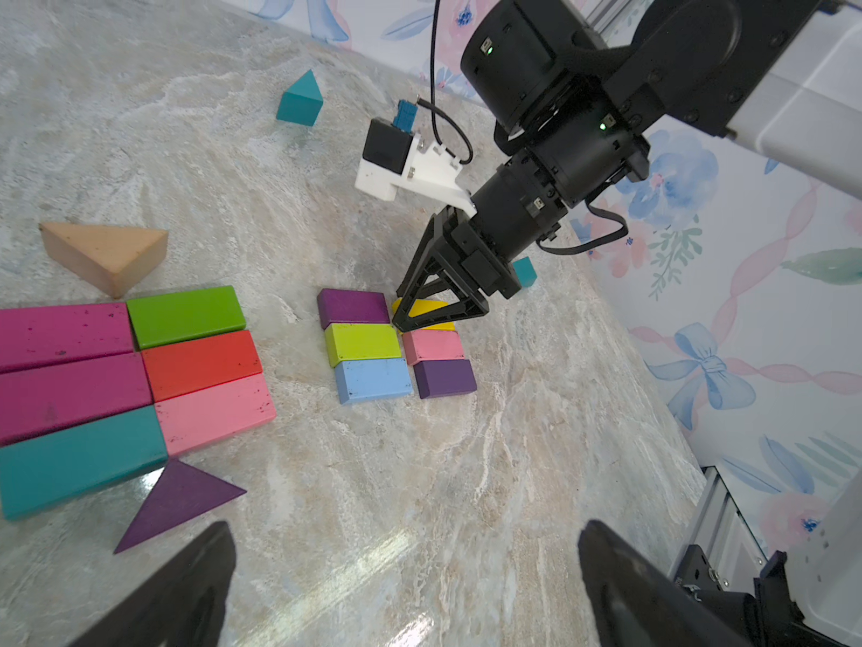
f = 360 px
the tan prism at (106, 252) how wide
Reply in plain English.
The real width of the tan prism at (106, 252) is roughly 0.035 m.
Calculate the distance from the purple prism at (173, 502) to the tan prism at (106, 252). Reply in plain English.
As the crow flies, the purple prism at (173, 502) to the tan prism at (106, 252) is 0.132 m.
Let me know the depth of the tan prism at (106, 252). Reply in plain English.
By my estimate, the tan prism at (106, 252) is 0.199 m from the camera.
